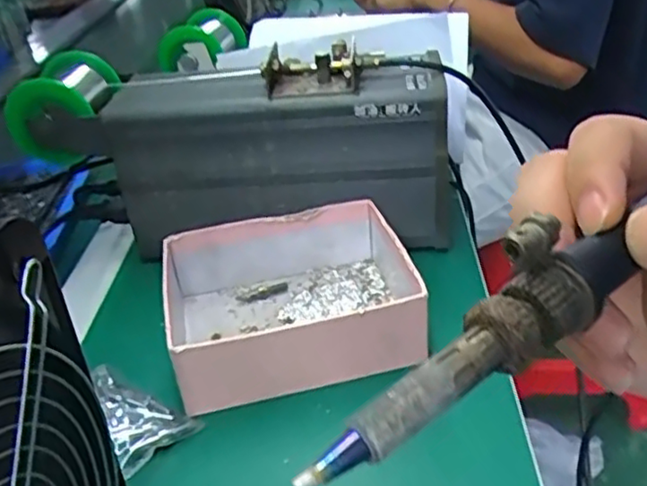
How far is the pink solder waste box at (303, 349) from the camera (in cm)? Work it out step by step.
Edges: (165, 339), (424, 281)
Real size ≈ 18.5 cm
Apparent size = √((424 - 165)² + (339 - 281)²) = 265 px
Focal length ≈ 680 px
Distance from the camera = focal length × real size / apparent size = 680 × 18.5 / 265 = 47.5 cm
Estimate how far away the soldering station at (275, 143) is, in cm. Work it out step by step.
Edges: (113, 161), (447, 148)
Real size ≈ 27.2 cm
Apparent size = √((447 - 113)² + (161 - 148)²) = 334 px
Distance from the camera = focal length × real size / apparent size = 680 × 27.2 / 334 = 55.4 cm
